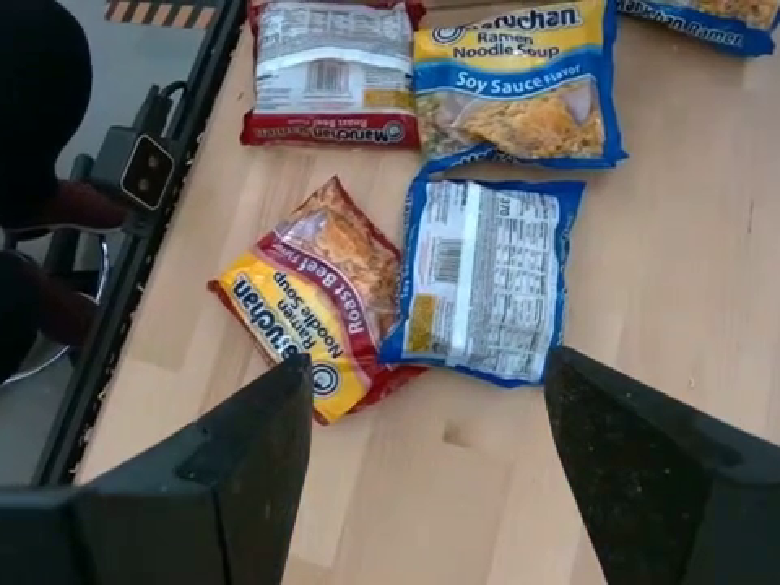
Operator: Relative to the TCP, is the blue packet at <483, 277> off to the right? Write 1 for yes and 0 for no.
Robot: 1
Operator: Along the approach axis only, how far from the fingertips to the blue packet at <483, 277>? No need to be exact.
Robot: Around 21 centimetres forward.
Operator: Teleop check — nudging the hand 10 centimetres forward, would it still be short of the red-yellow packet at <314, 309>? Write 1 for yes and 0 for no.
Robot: 1
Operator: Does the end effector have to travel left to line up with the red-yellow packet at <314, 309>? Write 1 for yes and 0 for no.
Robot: 1
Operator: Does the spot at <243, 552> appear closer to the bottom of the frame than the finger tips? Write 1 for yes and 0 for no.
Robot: 1.
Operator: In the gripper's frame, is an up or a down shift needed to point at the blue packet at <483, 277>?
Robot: Shift down.
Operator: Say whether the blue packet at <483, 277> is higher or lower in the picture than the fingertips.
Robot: In the picture, the blue packet at <483, 277> appears higher than the fingertips.
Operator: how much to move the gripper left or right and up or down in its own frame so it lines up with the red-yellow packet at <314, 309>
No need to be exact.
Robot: You'd move 5 centimetres left and 7 centimetres down.
